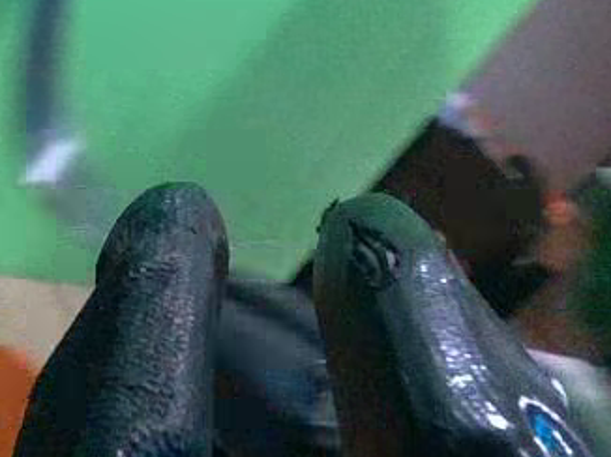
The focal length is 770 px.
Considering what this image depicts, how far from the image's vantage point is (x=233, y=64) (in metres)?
0.414

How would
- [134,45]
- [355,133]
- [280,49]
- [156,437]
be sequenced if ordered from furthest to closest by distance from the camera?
[355,133] > [280,49] > [134,45] > [156,437]

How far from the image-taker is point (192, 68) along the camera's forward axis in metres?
0.395

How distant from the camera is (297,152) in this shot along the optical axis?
522mm

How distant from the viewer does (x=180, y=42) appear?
0.374m

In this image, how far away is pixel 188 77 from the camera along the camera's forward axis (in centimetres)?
39.8

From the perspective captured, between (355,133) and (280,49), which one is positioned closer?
(280,49)

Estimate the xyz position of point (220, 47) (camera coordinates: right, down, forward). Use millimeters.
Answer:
(-45, -95, 397)

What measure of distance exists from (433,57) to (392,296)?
1.608 feet

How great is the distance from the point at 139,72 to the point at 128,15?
0.038 metres

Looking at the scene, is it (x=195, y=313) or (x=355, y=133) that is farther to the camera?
(x=355, y=133)

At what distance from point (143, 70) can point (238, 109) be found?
0.285ft

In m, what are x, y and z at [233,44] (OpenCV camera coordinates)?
(-0.039, -0.098, 0.401)

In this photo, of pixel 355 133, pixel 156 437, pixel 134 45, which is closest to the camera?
pixel 156 437

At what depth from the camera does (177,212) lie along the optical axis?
82 millimetres

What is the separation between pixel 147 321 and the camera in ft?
0.224

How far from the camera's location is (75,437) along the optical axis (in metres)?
0.061

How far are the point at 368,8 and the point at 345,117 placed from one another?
9.2cm

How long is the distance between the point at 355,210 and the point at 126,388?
0.035 metres

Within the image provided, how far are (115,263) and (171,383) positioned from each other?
0.71 inches

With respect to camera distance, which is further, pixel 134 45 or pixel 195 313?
pixel 134 45

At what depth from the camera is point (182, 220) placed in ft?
0.265

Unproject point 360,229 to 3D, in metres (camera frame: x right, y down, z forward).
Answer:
(0.006, 0.000, 0.082)
